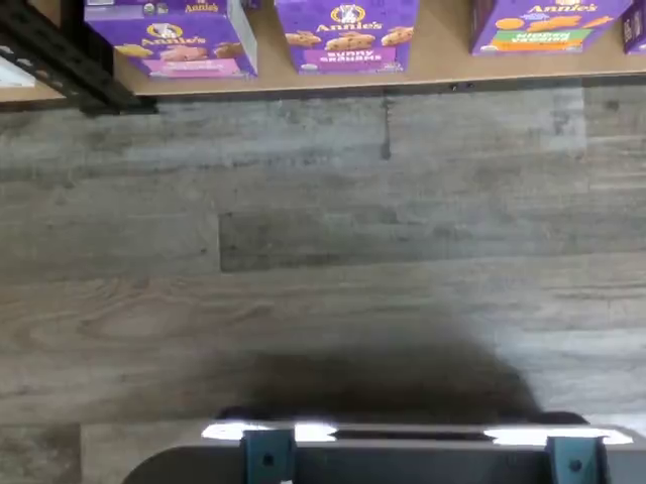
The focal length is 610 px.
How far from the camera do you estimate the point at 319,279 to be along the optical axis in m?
0.827

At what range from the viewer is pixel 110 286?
84.4 cm

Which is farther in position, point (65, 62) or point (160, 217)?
point (160, 217)

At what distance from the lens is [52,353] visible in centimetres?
84.3

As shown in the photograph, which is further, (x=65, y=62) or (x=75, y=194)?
(x=75, y=194)

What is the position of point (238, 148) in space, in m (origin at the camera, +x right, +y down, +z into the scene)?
(-0.129, -0.145, 0.846)

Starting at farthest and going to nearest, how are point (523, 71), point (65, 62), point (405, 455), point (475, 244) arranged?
point (475, 244), point (523, 71), point (65, 62), point (405, 455)

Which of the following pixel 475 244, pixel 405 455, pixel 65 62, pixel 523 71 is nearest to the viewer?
pixel 405 455

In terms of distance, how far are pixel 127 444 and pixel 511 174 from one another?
0.633 m

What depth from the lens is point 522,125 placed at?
2.714 feet

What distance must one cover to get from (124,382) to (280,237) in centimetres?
29.0

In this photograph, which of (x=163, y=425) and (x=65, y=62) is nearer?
(x=65, y=62)

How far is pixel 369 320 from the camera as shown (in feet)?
2.690

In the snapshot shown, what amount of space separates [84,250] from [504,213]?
578 millimetres

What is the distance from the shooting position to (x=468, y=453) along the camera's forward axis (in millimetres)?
487

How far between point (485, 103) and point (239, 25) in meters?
0.362

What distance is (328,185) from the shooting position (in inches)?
32.89

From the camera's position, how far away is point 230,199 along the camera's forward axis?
0.842 m

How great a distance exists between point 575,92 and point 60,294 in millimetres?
757

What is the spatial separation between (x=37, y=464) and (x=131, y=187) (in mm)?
399

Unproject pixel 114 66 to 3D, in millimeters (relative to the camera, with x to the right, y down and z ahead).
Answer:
(-279, -241, 789)

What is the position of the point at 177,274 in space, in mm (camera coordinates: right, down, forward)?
(-213, 30, 840)

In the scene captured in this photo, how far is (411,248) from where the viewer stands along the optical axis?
82.3cm
